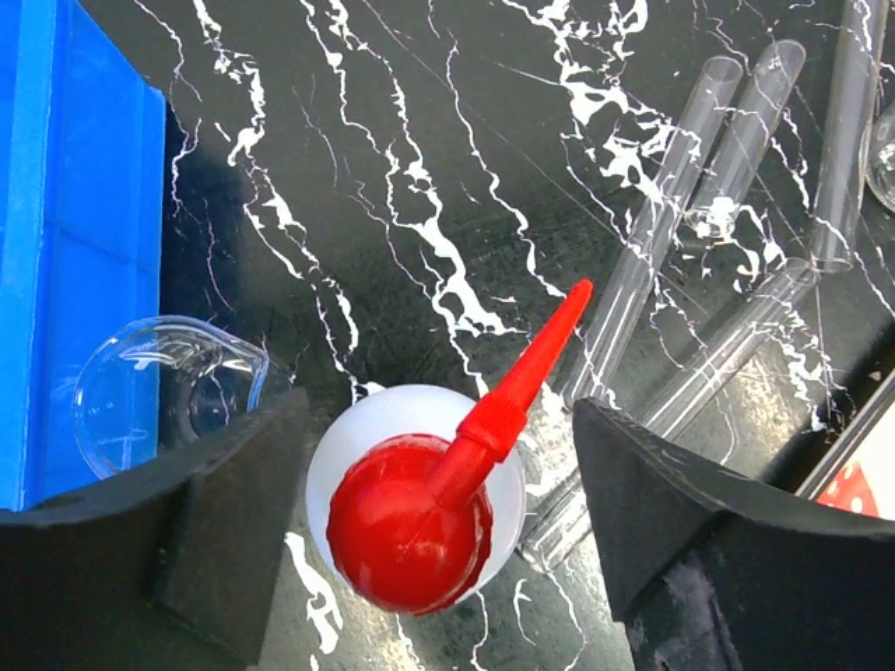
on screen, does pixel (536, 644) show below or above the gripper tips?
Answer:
In the photo, pixel (536, 644) is below the gripper tips.
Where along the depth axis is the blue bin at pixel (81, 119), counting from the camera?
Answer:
In this image, the depth of the blue bin is roughly 180 millimetres.
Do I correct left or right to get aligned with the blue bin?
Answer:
Relative to the end effector, the blue bin falls on the left.
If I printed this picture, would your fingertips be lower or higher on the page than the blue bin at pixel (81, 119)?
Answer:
In the picture, the fingertips appear lower than the blue bin at pixel (81, 119).
